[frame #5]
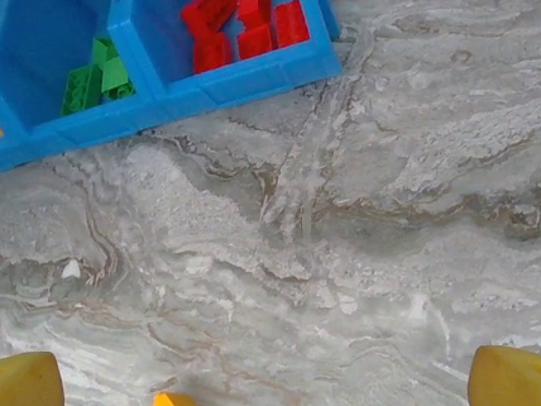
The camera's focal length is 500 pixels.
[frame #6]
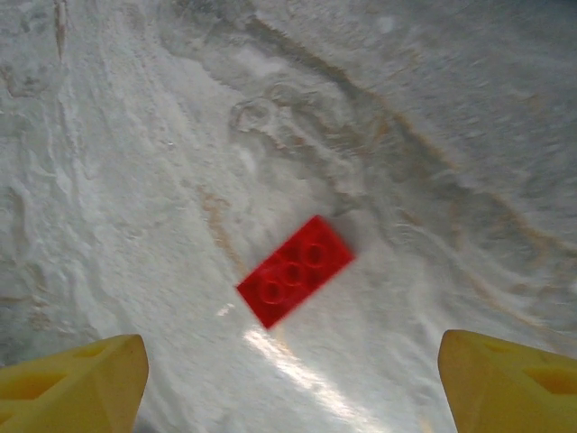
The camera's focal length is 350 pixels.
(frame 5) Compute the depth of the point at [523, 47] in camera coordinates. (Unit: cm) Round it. approximately 36cm
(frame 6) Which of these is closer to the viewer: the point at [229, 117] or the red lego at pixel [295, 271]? the red lego at pixel [295, 271]
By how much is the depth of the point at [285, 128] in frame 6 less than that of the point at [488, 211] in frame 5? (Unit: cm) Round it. 10cm
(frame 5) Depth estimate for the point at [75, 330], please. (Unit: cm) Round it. approximately 42cm
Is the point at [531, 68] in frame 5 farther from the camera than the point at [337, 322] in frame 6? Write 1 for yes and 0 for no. 1
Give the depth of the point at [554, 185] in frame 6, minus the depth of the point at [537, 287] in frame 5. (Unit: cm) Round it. -12cm
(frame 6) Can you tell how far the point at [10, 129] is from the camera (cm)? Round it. approximately 30cm
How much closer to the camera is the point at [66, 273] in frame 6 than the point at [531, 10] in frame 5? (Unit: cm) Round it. 10cm
